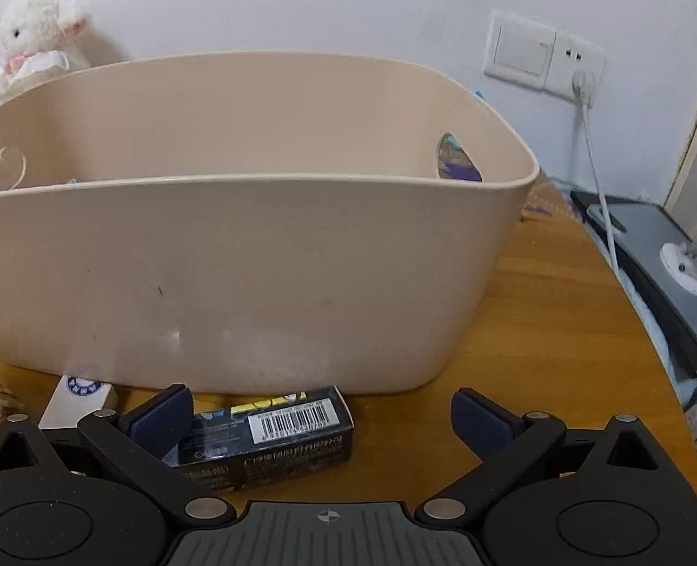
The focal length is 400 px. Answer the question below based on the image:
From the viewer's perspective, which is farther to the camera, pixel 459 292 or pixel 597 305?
pixel 597 305

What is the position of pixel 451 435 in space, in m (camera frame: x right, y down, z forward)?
(0.050, 0.072, 0.179)

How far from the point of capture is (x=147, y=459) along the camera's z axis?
2.64 inches

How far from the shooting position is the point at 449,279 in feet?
0.426

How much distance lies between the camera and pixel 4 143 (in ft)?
0.616

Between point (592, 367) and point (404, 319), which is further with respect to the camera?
point (592, 367)

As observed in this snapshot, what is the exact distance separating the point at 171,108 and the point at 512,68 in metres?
0.422

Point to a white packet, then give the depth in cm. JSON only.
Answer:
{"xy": [78, 397], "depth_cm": 15.2}

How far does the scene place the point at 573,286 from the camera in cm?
27.8

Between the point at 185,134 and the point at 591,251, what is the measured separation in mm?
360

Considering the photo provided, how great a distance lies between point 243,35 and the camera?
433mm

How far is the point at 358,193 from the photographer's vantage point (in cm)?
9.9

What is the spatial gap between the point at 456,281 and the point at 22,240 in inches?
5.65

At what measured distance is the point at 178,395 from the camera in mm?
117

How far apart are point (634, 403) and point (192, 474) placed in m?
0.247

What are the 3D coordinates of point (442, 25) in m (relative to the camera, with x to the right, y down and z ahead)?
(0.119, -0.322, 0.420)

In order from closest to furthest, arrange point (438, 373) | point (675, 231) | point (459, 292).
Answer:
point (459, 292) → point (438, 373) → point (675, 231)

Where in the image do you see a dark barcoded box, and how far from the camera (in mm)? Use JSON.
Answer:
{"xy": [271, 431], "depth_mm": 147}

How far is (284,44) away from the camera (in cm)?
44.3
